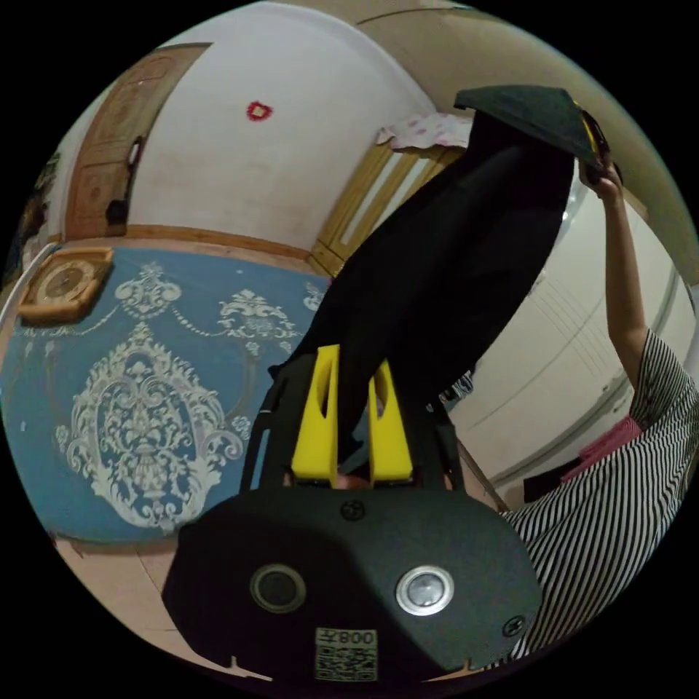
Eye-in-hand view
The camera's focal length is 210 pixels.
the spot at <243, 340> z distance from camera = 654 mm
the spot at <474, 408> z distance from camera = 1699 mm
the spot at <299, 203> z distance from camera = 2394 mm
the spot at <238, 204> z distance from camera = 1943 mm
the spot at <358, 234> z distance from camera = 2481 mm
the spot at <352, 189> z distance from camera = 2387 mm
